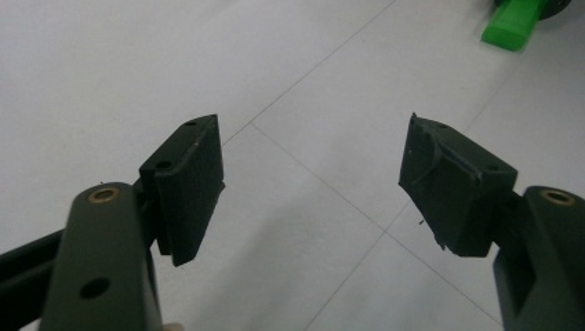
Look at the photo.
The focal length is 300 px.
Which is closer to the camera if you compare the spot at pixel (428, 65) and the spot at pixel (135, 266)?
The spot at pixel (135, 266).
What's the camera's distance to the spot at pixel (417, 233), in inches? Roughly is fine.
5 in.
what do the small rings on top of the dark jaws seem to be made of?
metal
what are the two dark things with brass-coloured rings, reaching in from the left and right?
gripper fingers
Identify whichever of the spot at pixel (163, 184) and the spot at pixel (97, 133) lies farther from the camera.
The spot at pixel (97, 133).
Where along the depth axis is the spot at (512, 28), counting from the camera, in inches? Roughly is fine.
7 in.
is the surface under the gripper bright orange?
no, it's pale grey
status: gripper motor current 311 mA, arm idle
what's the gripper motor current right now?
311 mA
